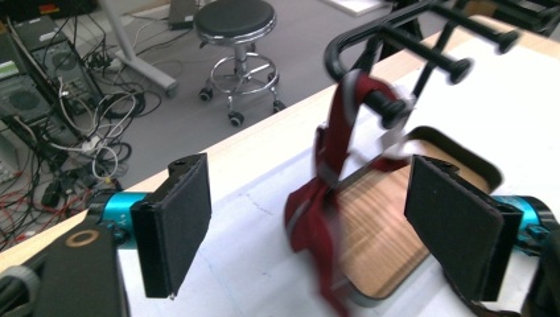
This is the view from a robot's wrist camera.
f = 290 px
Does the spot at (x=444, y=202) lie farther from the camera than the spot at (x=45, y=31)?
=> No
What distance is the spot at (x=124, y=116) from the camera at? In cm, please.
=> 133 cm
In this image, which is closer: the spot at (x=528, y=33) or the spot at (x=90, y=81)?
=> The spot at (x=528, y=33)
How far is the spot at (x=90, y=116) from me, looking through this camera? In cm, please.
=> 133 cm
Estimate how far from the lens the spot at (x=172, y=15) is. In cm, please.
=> 193 cm
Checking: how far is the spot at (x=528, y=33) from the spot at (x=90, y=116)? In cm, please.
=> 158 cm
